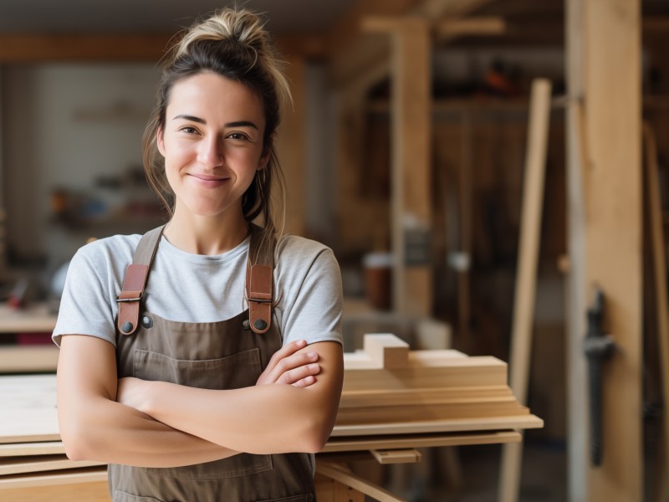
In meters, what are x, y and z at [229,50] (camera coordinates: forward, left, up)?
(1.56, 0.22, 0.41)

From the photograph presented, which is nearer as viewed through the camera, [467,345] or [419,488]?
[419,488]

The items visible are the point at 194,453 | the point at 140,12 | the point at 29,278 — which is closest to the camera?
the point at 194,453

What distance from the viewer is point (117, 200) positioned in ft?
25.5

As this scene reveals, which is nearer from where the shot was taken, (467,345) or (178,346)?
(178,346)

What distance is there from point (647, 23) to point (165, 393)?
628cm

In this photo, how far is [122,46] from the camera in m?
7.23

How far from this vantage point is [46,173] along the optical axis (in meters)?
7.70

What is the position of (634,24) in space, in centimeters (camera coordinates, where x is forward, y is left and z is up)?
(307, -117, 88)

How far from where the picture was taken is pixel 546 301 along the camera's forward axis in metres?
7.10

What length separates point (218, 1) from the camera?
20.2ft

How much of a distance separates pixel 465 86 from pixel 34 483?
19.4 ft

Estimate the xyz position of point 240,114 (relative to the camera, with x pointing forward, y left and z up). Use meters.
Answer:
(1.56, 0.19, 0.28)

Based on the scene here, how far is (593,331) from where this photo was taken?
311 centimetres

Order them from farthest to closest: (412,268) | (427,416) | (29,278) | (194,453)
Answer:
(29,278), (412,268), (427,416), (194,453)

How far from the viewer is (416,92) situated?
4.70 m

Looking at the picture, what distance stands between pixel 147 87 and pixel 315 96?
5.78 ft

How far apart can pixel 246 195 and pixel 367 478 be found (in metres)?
0.82

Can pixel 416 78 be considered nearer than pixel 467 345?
Yes

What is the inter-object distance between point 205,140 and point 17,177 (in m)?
6.84

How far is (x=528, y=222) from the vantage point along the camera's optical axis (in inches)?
135

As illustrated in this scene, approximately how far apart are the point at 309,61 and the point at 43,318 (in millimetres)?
5107

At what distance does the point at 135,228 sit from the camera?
25.7ft
